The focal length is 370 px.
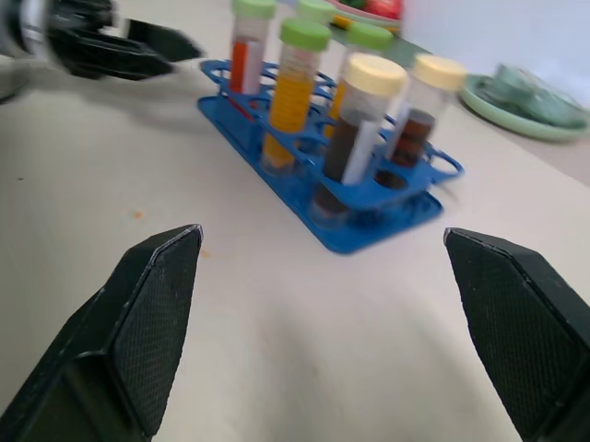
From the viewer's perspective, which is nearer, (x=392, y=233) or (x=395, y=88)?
(x=395, y=88)

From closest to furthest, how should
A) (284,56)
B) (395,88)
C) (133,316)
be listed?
(133,316)
(395,88)
(284,56)

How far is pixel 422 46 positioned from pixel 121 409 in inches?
33.76

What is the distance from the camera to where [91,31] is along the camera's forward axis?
295 millimetres

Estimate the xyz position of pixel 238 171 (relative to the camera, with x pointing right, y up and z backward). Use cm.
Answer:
(-4.3, 4.1, -30.6)

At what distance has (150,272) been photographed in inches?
2.68

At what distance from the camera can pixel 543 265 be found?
7.2cm

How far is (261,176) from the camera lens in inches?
12.00

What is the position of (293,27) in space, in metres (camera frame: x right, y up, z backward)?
(0.003, 0.129, -0.242)

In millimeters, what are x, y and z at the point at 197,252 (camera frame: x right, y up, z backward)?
(-24, -9, -97)

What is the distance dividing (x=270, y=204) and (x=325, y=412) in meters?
0.15

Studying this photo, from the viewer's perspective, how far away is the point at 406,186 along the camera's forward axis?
26.1 cm

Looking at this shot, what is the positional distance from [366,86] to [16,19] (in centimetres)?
26.9

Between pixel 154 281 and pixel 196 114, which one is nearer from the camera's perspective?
pixel 154 281

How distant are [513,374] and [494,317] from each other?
12mm

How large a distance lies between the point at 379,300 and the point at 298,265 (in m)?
0.06

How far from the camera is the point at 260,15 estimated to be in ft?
0.93

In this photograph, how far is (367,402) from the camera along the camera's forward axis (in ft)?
0.57

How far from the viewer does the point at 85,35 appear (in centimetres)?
28.9

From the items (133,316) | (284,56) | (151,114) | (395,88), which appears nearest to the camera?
(133,316)

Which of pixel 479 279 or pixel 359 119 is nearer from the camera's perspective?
pixel 479 279

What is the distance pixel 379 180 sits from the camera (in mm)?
273

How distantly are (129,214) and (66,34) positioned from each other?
0.529ft
